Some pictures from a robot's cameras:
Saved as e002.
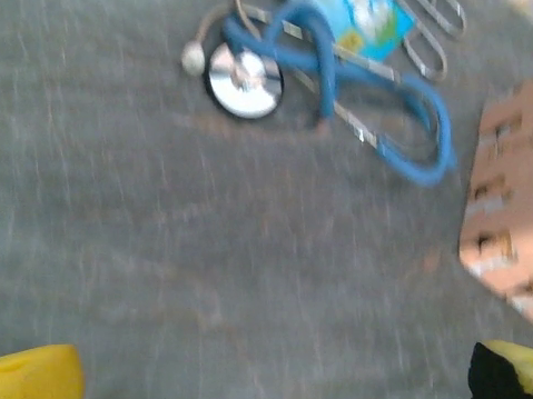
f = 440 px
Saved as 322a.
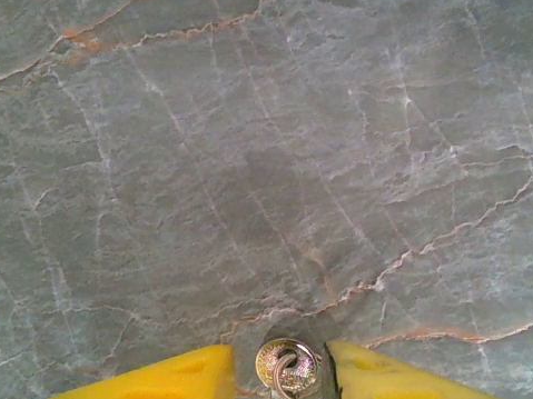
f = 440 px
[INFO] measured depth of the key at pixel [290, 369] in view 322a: 11.0 cm.
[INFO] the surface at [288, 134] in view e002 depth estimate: 26.0 cm.
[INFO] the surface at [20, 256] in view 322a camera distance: 11.1 cm.
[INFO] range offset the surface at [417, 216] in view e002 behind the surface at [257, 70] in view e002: 5.3 cm.
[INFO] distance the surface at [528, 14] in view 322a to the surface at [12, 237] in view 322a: 14.4 cm.
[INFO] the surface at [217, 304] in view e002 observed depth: 20.4 cm.
